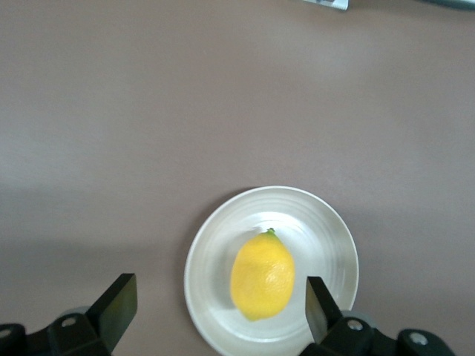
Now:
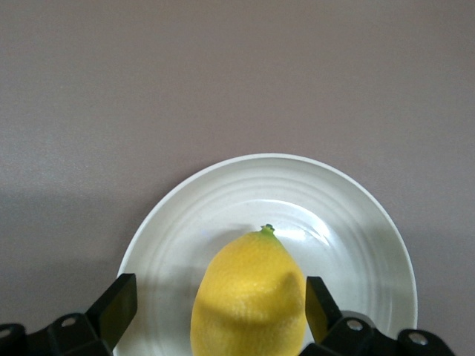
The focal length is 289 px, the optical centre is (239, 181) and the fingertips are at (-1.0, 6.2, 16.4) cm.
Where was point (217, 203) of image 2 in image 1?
[239, 215]
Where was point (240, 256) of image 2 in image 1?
[257, 247]
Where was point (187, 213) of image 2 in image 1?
[221, 222]
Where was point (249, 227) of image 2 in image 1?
[258, 228]
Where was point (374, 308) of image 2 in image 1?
[335, 274]
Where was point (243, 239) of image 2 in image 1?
[258, 237]
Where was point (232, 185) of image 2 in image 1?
[248, 204]
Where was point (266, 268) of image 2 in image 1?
[272, 253]
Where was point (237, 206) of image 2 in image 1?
[251, 216]
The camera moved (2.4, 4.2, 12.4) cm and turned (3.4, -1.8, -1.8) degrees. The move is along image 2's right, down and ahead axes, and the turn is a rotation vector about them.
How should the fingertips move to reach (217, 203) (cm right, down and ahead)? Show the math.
Match in image 1: (239, 215)
Lens distortion: small
Without the rotation = (239, 215) rotated by (-3.4, 1.8, 1.8) degrees = (247, 233)
Disparity in x = 247 - 217 = 30 px
Pixels from centre = 247 - 239 = 8 px
Depth = (focal length · move right - pixels from centre · move ahead) / disparity = (289 · 2.4 - 8 · 12.4) / 30 = (693.6 - 99.2) / 30 = 594.4 / 30 = 19.8 cm
Right of the camera = (x - centre x) · depth / focal length = (217 - 239) · 19.8 / 289 = -1.5 cm
Down from the camera = (y - centre y) · depth / focal length = (203 - 181) · 19.8 / 289 = 1.5 cm
Offset = (right, down, depth) - fingertips = (-1.5, 1.5, 19.8) - (-1.0, 6.2, 16.4) = (-0.5, -4.7, 3.4) cm
Is that point where the fingertips would close? no
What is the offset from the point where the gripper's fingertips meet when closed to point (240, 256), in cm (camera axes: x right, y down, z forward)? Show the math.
Match in image 1: (257, 247)
Lens distortion: small
Without the rotation = (257, 247) rotated by (-3.4, 1.8, 1.8) degrees = (264, 266)
Disparity in x = 264 - 240 = 24 px
Pixels from centre = 264 - 239 = 25 px
Depth = (focal length · move right - pixels from centre · move ahead) / disparity = (289 · 2.4 - 25 · 12.4) / 24 = (693.6 - 310) / 24 = 383.6 / 24 = 16.0 cm
Right of the camera = (x - centre x) · depth / focal length = (240 - 239) · 16.0 / 289 = 0.1 cm
Down from the camera = (y - centre y) · depth / focal length = (256 - 181) · 16.0 / 289 = 4.2 cm
Offset = (right, down, depth) - fingertips = (0.1, 4.2, 16.0) - (-1.0, 6.2, 16.4) = (1.1, -2.0, -0.4) cm
Is that point where the fingertips would close? no
